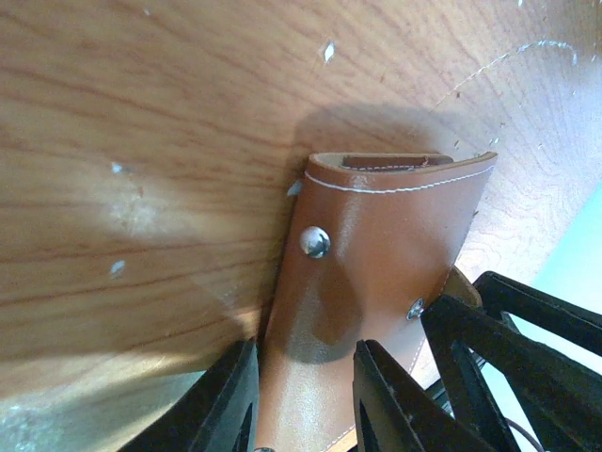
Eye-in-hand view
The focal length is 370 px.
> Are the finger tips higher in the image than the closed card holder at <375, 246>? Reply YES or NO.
NO.
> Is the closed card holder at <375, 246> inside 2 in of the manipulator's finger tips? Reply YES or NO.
YES.
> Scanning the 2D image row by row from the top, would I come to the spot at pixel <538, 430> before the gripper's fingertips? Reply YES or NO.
NO.
